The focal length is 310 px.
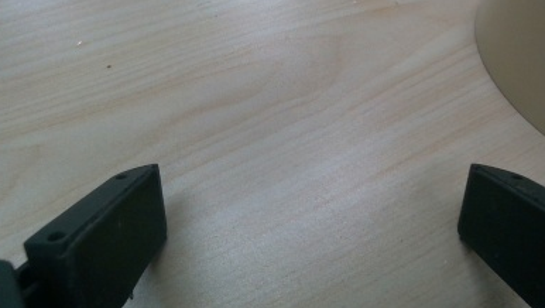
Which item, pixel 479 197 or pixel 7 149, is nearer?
pixel 479 197

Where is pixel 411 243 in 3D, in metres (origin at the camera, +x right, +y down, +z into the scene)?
(0.052, 0.033, 0.112)

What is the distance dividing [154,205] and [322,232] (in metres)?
0.061

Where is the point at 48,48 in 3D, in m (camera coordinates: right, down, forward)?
(-0.113, -0.053, 0.157)

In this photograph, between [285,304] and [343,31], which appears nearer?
[285,304]

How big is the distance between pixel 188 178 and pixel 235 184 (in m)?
0.019

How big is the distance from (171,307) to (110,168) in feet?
0.197

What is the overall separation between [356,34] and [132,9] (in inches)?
4.89

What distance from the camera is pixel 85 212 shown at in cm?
6.4

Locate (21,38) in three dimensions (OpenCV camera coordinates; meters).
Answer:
(-0.129, -0.059, 0.160)

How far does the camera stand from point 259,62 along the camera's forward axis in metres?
0.153

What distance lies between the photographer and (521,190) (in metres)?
0.071

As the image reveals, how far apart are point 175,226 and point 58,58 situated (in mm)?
109

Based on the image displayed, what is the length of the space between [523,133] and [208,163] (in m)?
0.139

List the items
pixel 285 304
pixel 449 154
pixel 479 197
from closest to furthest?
1. pixel 479 197
2. pixel 285 304
3. pixel 449 154

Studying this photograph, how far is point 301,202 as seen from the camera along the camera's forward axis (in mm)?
120

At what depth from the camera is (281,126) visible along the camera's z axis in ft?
0.445

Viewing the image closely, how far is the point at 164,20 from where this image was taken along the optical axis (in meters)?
0.167

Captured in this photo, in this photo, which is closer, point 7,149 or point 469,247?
point 469,247

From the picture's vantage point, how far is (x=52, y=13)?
0.169m

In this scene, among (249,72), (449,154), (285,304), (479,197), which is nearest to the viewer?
(479,197)

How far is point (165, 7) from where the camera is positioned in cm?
17.2

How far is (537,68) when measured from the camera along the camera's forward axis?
0.125 m
